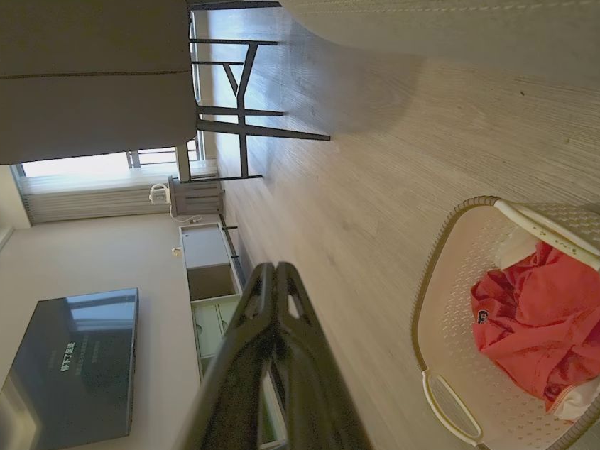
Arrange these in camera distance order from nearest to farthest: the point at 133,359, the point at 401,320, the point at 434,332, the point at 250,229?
1. the point at 434,332
2. the point at 401,320
3. the point at 133,359
4. the point at 250,229

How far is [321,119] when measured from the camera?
113.5 centimetres

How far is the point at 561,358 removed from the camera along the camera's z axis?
15.10 inches

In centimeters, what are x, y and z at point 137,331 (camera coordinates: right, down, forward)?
(-102.7, 67.4, 215.1)

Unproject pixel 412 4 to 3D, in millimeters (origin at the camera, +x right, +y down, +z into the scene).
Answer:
(68, -133, 210)

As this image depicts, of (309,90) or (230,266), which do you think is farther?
(230,266)

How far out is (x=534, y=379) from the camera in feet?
1.376

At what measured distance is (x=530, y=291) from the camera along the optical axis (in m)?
0.435

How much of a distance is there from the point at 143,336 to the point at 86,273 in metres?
0.877

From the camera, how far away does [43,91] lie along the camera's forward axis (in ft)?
2.318

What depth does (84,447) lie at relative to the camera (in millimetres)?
1628

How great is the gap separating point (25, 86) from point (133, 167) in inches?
102.62

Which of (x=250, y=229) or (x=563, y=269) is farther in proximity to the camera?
(x=250, y=229)

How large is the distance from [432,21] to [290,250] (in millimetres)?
1426

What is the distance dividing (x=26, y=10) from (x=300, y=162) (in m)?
0.935

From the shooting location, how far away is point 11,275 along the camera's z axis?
258.8cm

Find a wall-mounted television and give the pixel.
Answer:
(67,365)

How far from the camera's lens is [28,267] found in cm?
265.7
